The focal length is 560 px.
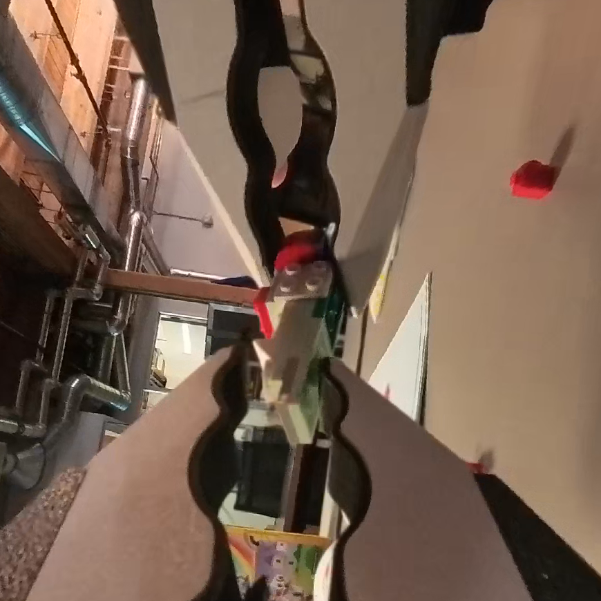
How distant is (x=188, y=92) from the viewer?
171 millimetres

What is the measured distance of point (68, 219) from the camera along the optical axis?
505.7cm

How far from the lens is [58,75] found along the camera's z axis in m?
5.21

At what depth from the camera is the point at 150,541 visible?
0.07 meters

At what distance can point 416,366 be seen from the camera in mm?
320

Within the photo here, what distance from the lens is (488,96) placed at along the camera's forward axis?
29.3cm

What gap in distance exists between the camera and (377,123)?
0.507 ft

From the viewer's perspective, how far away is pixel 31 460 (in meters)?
4.49
